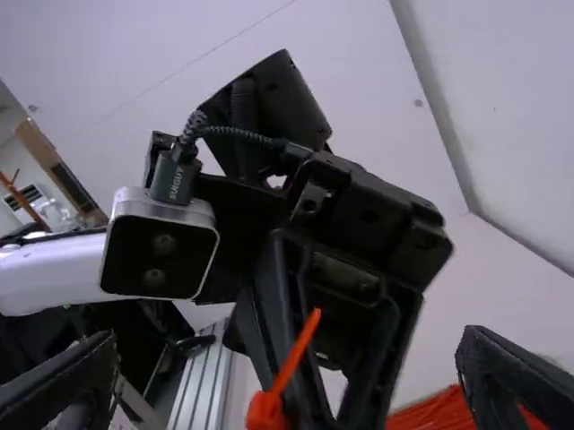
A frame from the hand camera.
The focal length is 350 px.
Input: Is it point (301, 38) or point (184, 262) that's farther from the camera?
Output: point (301, 38)
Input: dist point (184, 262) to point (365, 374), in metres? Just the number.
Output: 0.08
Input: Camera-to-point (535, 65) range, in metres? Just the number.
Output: 0.47
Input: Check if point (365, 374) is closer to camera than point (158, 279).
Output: yep
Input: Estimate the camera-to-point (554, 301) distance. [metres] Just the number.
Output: 0.55
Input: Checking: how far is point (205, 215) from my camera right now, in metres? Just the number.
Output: 0.15
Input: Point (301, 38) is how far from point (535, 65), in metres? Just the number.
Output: 0.42
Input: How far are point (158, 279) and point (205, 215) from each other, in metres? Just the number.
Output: 0.03
